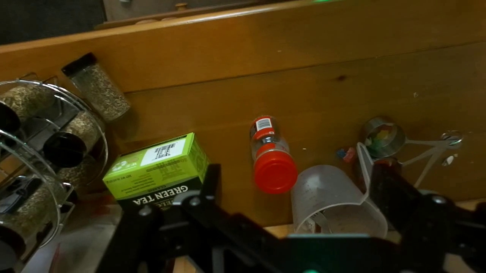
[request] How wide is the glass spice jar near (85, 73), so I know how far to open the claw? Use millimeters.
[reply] Approximately 42 mm.
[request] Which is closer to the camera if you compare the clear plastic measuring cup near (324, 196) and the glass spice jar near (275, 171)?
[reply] The glass spice jar.
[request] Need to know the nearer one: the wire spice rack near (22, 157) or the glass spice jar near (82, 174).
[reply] The wire spice rack.
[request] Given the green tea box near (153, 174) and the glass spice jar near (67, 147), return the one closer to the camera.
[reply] The glass spice jar.
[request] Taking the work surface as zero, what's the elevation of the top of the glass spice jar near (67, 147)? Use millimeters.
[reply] Approximately 113 mm.
